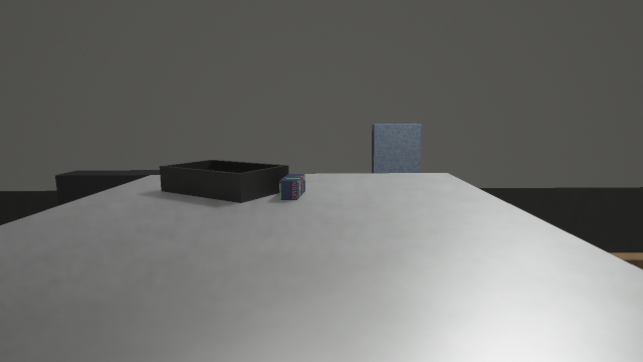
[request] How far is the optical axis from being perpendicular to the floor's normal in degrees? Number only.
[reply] 9
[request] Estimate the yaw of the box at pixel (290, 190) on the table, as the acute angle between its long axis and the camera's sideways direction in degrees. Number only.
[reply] 82
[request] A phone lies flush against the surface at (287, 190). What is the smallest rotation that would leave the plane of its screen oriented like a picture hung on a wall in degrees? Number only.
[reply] 0
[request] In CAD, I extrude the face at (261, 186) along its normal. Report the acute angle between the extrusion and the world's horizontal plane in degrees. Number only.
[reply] 0
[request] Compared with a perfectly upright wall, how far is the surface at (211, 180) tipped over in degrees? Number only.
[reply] 0
